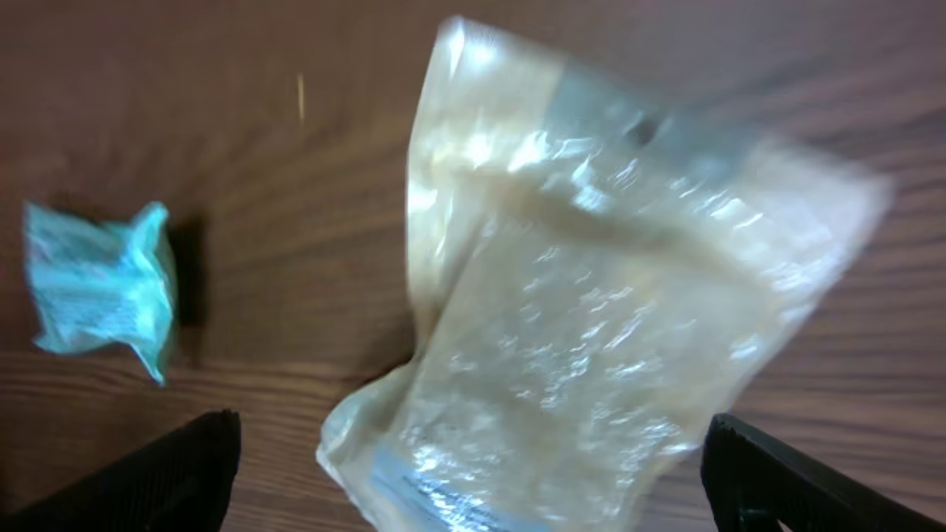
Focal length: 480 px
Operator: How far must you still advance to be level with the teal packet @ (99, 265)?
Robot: about 5.3 inches
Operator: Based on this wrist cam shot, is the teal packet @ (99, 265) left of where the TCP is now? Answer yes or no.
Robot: yes
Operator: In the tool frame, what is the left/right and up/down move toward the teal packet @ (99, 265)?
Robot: left by 7.0 inches, down by 0.9 inches
